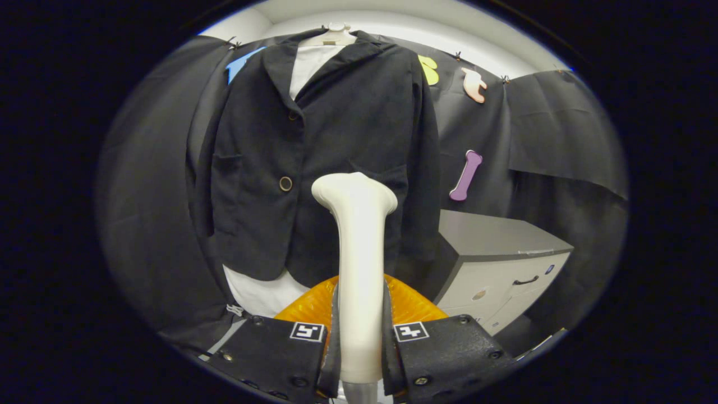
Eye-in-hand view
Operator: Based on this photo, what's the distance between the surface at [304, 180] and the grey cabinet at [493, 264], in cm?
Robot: 37.5
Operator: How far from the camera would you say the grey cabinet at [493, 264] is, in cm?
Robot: 26.1
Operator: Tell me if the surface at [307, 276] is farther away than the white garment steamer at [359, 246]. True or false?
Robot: true
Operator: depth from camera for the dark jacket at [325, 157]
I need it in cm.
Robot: 25.0
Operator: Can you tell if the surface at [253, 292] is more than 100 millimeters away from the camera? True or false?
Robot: true
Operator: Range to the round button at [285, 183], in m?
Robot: 0.243
